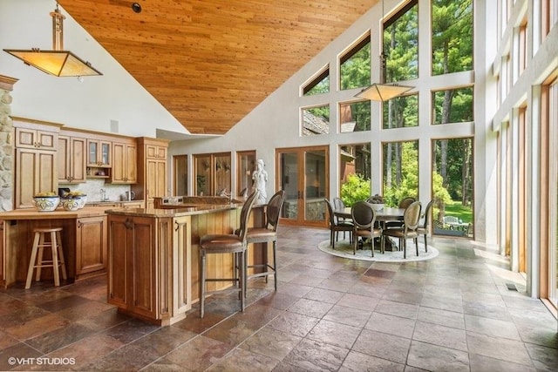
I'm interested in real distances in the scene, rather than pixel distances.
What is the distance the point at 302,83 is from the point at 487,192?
219 inches

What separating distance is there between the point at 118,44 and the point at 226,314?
21.8 feet

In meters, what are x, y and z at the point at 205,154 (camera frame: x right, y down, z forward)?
(-2.68, -1.14, 10.62)

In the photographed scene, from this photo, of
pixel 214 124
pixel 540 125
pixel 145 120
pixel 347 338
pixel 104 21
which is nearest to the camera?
pixel 347 338

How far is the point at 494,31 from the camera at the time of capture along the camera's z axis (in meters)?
6.31

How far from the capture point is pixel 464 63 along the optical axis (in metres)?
6.73

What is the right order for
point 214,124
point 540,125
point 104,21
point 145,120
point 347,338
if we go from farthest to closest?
point 214,124 > point 145,120 > point 104,21 > point 540,125 > point 347,338

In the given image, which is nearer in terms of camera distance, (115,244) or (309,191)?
(115,244)

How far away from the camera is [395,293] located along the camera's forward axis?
3.40 metres

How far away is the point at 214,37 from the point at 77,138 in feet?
12.2

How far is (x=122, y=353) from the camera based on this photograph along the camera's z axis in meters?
2.15

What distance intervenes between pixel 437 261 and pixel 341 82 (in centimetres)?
550

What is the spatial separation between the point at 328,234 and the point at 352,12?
18.9 feet

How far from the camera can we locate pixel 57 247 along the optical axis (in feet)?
12.3

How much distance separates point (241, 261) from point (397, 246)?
3993mm

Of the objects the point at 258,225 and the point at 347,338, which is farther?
the point at 258,225

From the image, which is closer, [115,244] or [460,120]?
[115,244]

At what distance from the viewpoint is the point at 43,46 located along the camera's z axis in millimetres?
5578

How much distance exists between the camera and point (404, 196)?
733 cm

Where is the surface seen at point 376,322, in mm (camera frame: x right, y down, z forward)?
(885, 1245, 2654)

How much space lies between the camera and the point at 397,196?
7.41 meters

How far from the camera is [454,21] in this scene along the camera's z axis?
22.7ft

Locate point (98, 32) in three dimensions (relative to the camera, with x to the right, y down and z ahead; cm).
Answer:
(-396, -336, 639)
